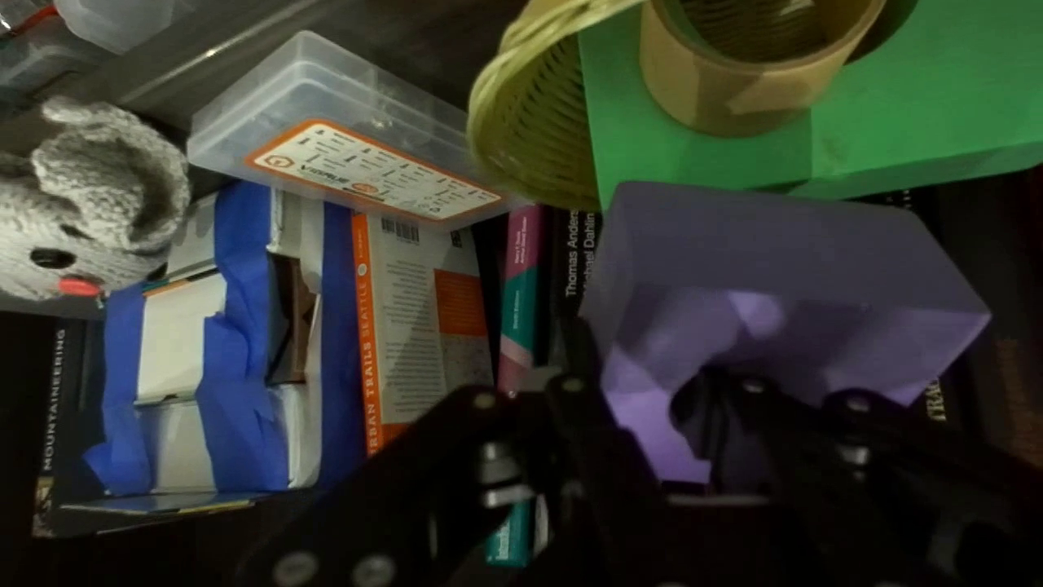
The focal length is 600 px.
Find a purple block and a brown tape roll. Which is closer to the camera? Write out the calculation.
Purple block: pixel (809, 292), depth ≈ 12.2 cm
Brown tape roll: pixel (762, 39), depth ≈ 21.3 cm
Comparison: 12.2 < 21.3
Closer: purple block
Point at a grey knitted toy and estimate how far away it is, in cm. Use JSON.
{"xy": [95, 194], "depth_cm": 26.6}
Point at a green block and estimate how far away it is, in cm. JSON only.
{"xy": [925, 119], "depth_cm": 18.8}
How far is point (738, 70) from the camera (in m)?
0.16
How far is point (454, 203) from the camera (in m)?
0.35
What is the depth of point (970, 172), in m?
0.21
